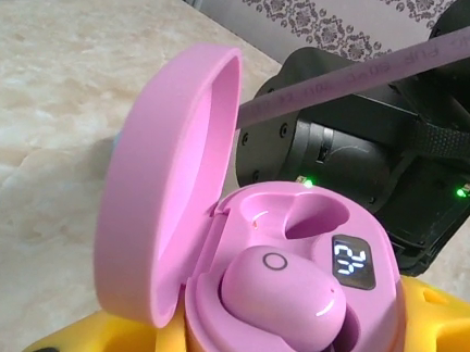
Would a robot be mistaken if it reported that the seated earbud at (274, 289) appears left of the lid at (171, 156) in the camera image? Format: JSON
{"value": "yes"}
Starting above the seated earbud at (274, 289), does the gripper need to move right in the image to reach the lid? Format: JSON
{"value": "no"}
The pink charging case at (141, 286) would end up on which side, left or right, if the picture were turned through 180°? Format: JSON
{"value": "right"}
